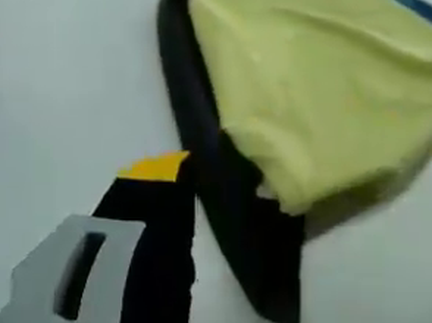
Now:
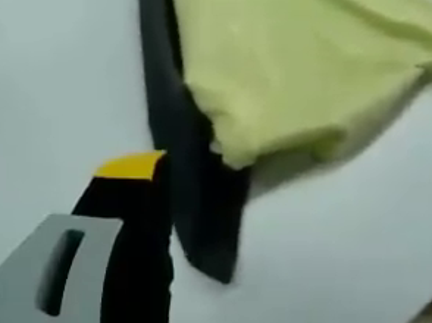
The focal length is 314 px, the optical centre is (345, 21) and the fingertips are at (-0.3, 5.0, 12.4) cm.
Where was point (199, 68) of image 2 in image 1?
[234, 110]
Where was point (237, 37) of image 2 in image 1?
[269, 77]
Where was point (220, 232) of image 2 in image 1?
[281, 281]
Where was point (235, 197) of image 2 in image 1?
[291, 248]
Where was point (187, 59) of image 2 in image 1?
[221, 101]
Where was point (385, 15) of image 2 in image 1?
[411, 54]
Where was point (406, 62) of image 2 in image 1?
out of view
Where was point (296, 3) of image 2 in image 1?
[322, 43]
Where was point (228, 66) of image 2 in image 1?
[264, 108]
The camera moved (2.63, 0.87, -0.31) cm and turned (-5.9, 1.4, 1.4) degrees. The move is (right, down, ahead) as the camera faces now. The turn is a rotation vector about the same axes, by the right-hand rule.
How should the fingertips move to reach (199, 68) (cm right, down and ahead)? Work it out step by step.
Same point in image 1: (234, 110)
Lens distortion: too large to triangulate
Depth by eye ≈ 23.1 cm
Right of the camera ≈ -11.7 cm
Down from the camera ≈ 3.8 cm
Offset = (right, down, depth) − fingertips = (-11.7, 3.8, 23.1) − (-0.3, 5.0, 12.4) = (-11.4, -1.2, 10.7) cm
Between the fingers? no
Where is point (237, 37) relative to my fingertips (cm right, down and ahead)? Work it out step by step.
Same point in image 1: (269, 77)
Lens distortion: too large to triangulate
Depth by eye ≈ 27.4 cm
Right of the camera ≈ -9.8 cm
Down from the camera ≈ 1.5 cm
Offset = (right, down, depth) − fingertips = (-9.8, 1.5, 27.4) − (-0.3, 5.0, 12.4) = (-9.5, -3.5, 15.0) cm
Between the fingers? no
